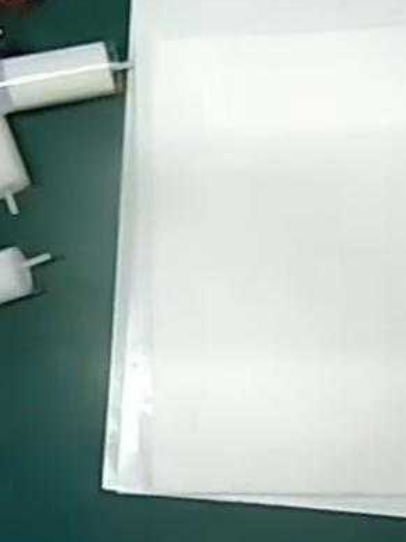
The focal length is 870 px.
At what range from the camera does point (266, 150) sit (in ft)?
1.14

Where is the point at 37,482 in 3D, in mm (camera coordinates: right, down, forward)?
(-65, 83, 346)

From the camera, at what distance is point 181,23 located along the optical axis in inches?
13.72

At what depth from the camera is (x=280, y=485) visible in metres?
0.33

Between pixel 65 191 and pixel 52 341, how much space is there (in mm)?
61

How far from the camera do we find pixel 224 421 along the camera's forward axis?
13.39 inches

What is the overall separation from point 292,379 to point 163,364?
0.167ft

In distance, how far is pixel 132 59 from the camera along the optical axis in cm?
35.1

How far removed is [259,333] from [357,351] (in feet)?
0.13

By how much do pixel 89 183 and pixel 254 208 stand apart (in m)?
0.07

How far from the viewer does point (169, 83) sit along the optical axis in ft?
1.14

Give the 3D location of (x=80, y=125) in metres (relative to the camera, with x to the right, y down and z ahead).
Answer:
(-0.049, -0.059, 0.356)

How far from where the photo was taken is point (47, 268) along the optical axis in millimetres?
353

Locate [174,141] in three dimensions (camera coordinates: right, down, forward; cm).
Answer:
(-1.1, -5.2, 34.8)

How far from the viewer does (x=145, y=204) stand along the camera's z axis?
1.138 feet

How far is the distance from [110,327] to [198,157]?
2.98 inches

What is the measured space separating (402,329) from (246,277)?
64mm

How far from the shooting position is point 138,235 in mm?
347
